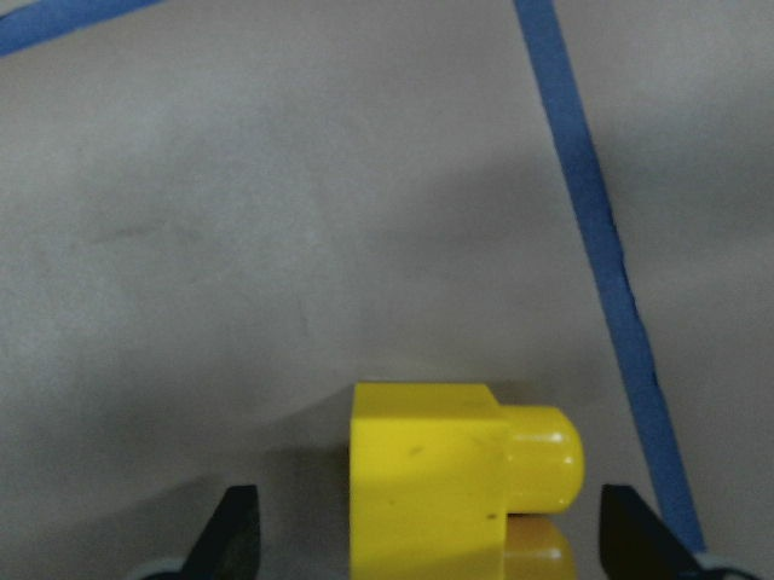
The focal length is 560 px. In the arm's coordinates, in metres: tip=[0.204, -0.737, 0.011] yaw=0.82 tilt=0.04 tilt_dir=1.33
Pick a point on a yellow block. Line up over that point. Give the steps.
Yellow block: at (443, 485)
Going straight down, the gripper lands at: (433, 493)
Gap right in the image ≈ 0.000 m
Gap up in the image ≈ 0.015 m
Image right, in the arm's axes = (cos(yaw), sin(yaw)) = (cos(0.82), sin(0.82)) = (0.682, 0.731)
Image up, in the arm's axes = (-sin(yaw), cos(yaw)) = (-0.731, 0.682)
Move = gap right × image right + gap up × image up = 0.000 × (0.682, 0.731) + 0.015 × (-0.731, 0.682) = (-0.011, 0.010) m
Target = tip + move = (0.204, -0.737) + (-0.011, 0.010) = (0.193, -0.727) m
Distance to move = √((-0.011)² + 0.010²) = 0.015 m
Lined up already (within 0.02 m)? 0.015 < 0.02, so yes
